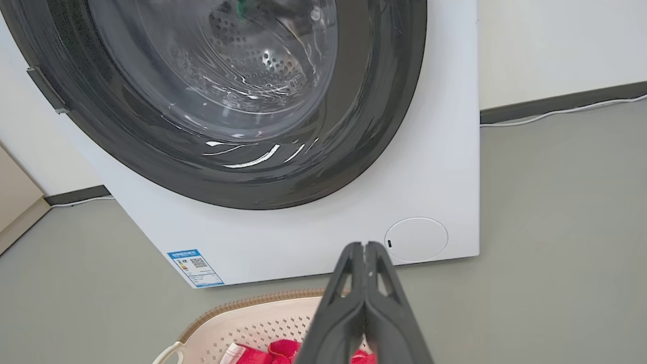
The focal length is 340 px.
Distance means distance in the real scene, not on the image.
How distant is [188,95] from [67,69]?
140 millimetres

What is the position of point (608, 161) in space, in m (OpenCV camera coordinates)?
(0.639, -0.052, 0.693)

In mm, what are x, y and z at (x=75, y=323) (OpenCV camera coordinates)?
(-584, 333, 805)

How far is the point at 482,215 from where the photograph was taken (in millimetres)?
677

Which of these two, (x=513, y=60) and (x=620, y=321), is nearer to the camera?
(x=620, y=321)

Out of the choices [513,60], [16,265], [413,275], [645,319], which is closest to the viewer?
[645,319]

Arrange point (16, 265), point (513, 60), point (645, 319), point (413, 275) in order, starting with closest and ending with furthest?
point (645, 319), point (413, 275), point (513, 60), point (16, 265)

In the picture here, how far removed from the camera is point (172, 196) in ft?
1.907

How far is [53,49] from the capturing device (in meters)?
0.442

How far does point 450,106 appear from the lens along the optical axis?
432 millimetres

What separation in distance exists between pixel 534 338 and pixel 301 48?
50.4 cm

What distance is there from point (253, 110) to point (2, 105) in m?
1.116

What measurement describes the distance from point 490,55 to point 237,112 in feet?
2.272

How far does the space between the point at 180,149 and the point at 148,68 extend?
10.9 cm

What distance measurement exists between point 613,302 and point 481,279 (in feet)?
0.629

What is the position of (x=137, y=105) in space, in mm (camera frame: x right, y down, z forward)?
(-248, -101, 489)

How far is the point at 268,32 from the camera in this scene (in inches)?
16.96

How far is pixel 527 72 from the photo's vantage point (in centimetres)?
86.2

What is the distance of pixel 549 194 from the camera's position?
665 mm

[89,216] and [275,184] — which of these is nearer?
[275,184]

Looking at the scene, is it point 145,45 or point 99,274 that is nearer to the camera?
point 145,45

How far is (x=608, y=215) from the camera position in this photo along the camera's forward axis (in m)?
0.571

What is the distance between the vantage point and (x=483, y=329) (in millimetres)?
469
